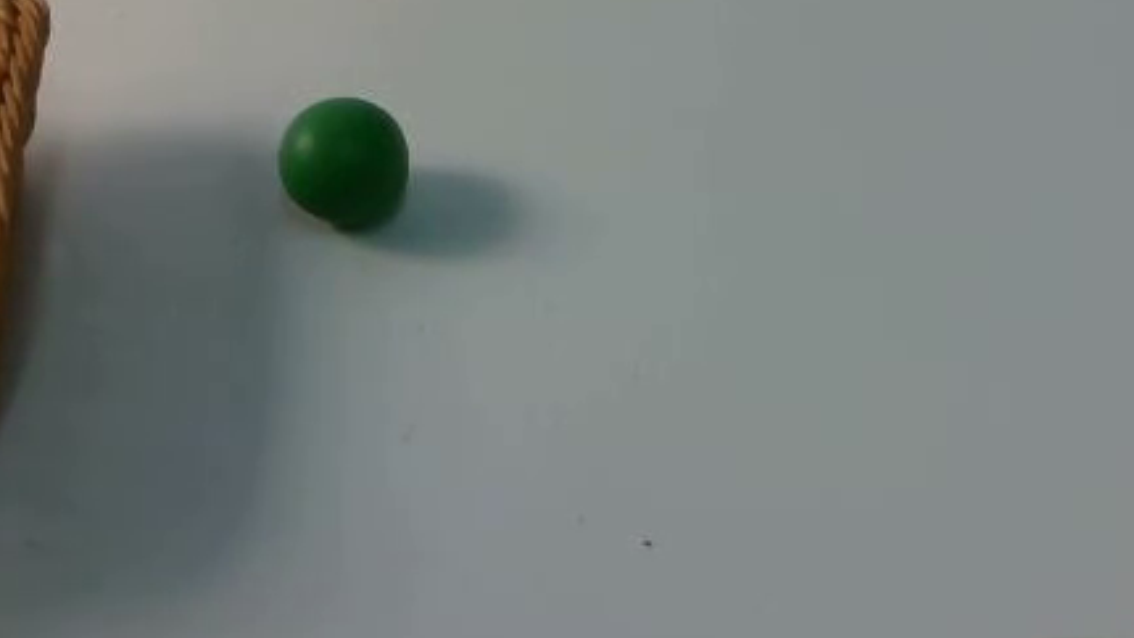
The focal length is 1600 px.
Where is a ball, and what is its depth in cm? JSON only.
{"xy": [344, 162], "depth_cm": 53.3}
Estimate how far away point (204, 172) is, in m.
0.58
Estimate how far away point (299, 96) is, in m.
0.61
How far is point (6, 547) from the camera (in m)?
0.48
